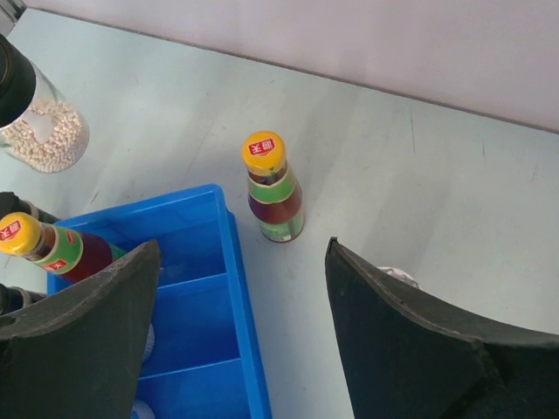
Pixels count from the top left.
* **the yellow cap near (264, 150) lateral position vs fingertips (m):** right by 0.016
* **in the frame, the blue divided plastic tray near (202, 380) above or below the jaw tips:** below
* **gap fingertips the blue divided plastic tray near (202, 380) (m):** 0.308
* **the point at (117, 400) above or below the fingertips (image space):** below
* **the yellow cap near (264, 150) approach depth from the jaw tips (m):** 0.127
